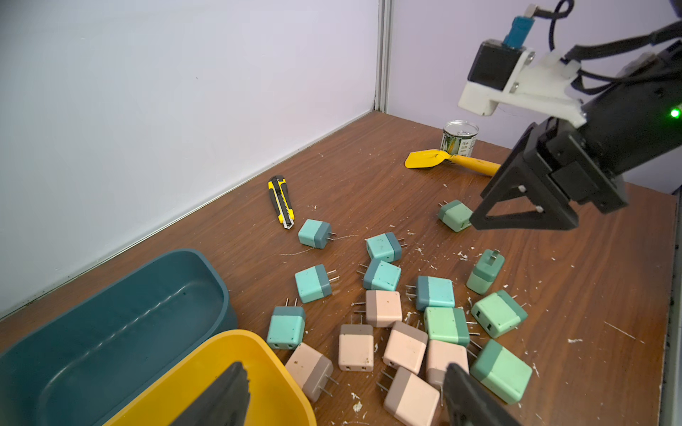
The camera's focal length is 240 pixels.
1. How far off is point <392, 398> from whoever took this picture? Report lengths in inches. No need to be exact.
9 in
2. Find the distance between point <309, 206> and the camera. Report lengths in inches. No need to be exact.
19 in
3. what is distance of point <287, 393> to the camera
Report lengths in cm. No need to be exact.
23 cm
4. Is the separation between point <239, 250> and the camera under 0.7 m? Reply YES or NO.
YES
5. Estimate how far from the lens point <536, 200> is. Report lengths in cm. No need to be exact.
20 cm
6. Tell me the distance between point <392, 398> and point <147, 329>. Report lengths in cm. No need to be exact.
34 cm
